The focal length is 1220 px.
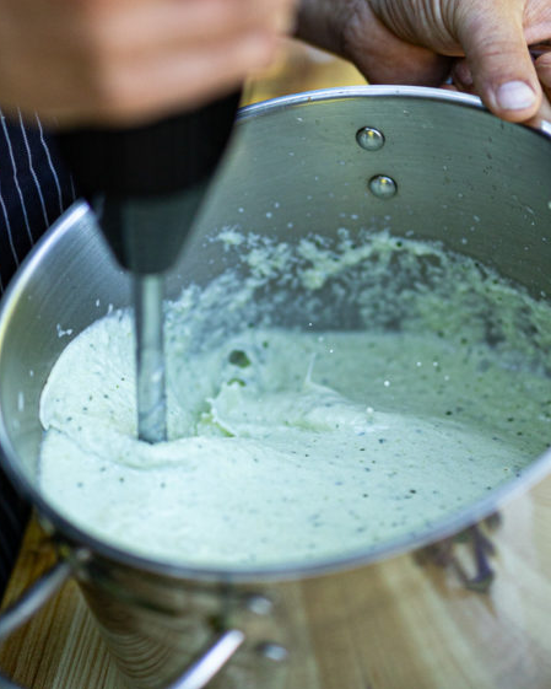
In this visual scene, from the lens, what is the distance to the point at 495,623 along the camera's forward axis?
560 mm

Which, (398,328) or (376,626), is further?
(398,328)

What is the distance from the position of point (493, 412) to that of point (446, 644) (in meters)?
0.28

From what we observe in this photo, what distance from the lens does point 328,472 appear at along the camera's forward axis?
2.39 feet

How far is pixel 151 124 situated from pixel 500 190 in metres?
0.34

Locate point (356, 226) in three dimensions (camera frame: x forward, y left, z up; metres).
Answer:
(0.83, -0.05, 0.08)

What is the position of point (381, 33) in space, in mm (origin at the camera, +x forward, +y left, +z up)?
(885, -78, 227)

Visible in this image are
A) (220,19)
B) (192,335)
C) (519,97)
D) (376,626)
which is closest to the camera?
(220,19)

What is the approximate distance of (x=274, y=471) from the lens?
723mm

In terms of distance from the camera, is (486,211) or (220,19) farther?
(486,211)

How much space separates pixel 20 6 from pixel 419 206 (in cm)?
42

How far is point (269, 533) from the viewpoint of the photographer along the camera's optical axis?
2.18 ft

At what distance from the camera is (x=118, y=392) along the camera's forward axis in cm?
76

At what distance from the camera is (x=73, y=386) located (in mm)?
732

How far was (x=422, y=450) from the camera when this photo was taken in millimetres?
753

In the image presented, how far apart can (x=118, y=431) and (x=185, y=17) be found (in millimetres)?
339

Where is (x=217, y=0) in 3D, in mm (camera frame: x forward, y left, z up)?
(439, 21, 126)

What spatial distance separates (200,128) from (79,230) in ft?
0.70

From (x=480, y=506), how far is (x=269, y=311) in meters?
0.39

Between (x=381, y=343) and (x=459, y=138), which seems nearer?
(x=459, y=138)

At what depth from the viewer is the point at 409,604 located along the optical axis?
20.6 inches

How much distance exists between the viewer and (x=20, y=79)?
0.46m

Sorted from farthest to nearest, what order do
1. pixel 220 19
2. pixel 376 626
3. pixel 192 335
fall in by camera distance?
pixel 192 335, pixel 376 626, pixel 220 19
